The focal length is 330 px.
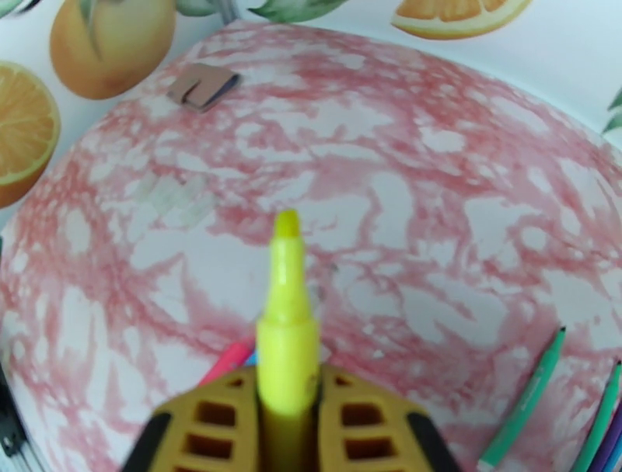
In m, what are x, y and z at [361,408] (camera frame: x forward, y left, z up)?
(0.065, -0.016, -0.043)

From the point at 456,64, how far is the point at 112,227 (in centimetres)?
48.3

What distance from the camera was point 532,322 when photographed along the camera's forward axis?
0.609ft

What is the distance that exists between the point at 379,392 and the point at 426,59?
1.451 feet

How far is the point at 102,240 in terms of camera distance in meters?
0.306

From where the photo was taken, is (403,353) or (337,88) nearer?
(403,353)

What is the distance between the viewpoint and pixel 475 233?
23.6 cm

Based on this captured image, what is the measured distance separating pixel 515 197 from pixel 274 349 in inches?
11.00

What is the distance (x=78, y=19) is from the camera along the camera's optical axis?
1.258 ft

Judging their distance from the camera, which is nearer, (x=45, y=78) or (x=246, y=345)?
(x=246, y=345)

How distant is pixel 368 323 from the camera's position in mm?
217

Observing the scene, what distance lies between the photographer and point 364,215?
26.5 cm

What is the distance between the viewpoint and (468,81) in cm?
34.0

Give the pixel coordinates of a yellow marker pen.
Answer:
[288, 311]

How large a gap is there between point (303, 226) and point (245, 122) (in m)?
0.162

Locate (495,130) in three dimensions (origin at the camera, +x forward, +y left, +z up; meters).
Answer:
(0.291, -0.221, 0.103)

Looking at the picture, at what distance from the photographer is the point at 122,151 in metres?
0.386
